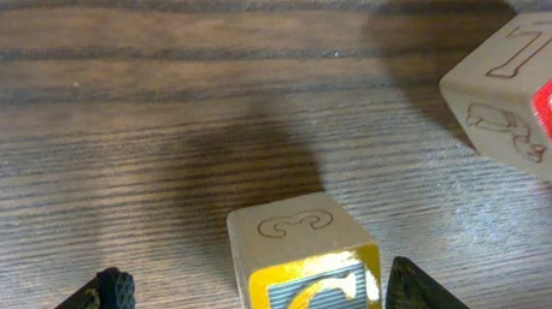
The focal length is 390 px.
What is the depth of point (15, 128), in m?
0.093
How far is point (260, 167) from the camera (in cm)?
10.7
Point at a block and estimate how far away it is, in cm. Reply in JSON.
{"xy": [536, 93], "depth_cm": 8.0}
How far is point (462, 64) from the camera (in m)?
0.107
